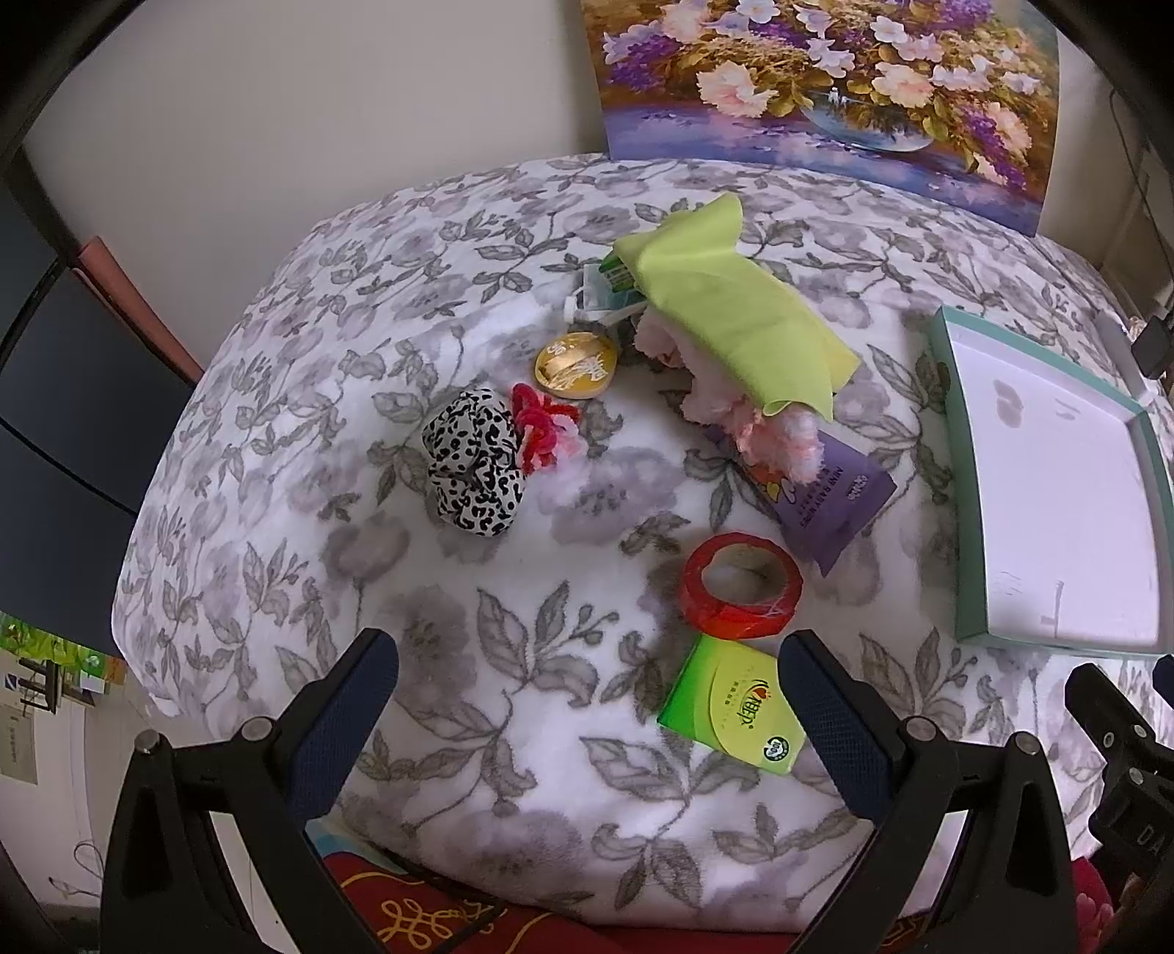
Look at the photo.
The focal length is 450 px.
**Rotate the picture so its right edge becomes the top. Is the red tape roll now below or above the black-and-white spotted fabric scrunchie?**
above

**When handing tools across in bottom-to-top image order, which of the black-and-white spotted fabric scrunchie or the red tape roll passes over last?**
the black-and-white spotted fabric scrunchie

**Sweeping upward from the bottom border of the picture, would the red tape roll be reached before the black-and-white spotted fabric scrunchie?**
yes

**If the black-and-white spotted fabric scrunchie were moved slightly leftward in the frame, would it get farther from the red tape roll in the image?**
yes

